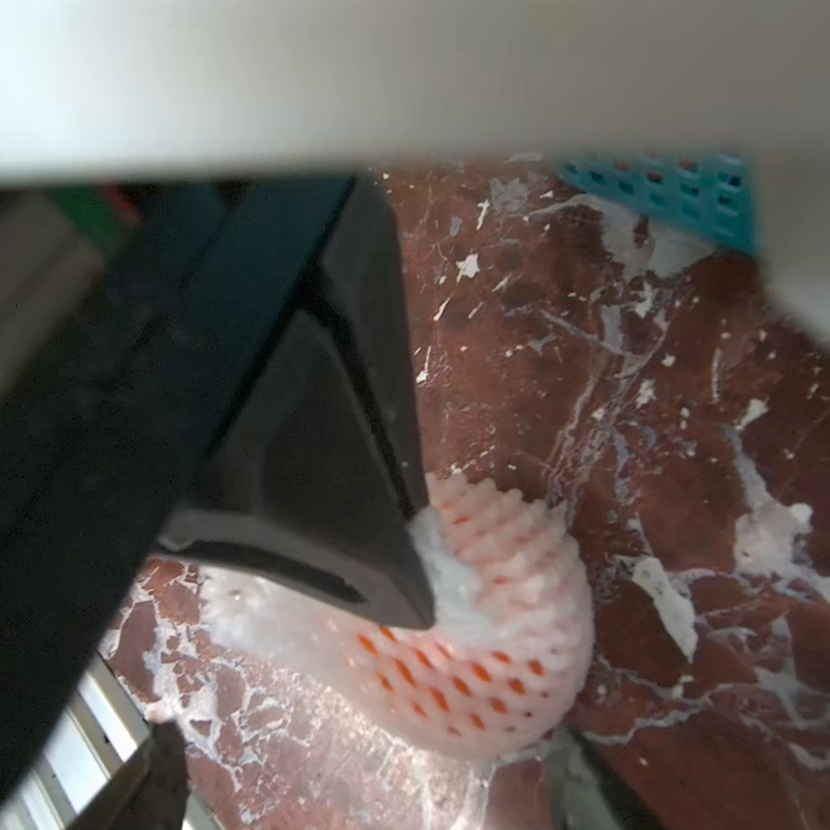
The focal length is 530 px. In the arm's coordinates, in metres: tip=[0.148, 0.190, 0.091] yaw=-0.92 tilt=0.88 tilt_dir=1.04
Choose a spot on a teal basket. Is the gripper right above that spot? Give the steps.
Teal basket: at (685, 189)
Spot straight below the gripper: (422, 722)
Gap right in the picture ~ 0.079 m
Gap up in the picture ~ 0.133 m
Picture right, in the arm's axes = (cos(yaw), sin(yaw)) = (cos(-0.92), sin(-0.92)) = (0.606, -0.796)
Picture up, in the arm's axes = (-sin(yaw), cos(yaw)) = (0.796, 0.606)
Move = gap right * picture right + gap up * picture up = 0.079 * (0.606, -0.796) + 0.133 * (0.796, 0.606) = (0.154, 0.018) m
Target = tip + move = (0.148, 0.190) + (0.154, 0.018) = (0.302, 0.208) m
Distance to move = sqrt(0.154**2 + 0.018**2) = 0.155 m
Lined up (within 0.02 m)? 0.155 >= 0.02, so no
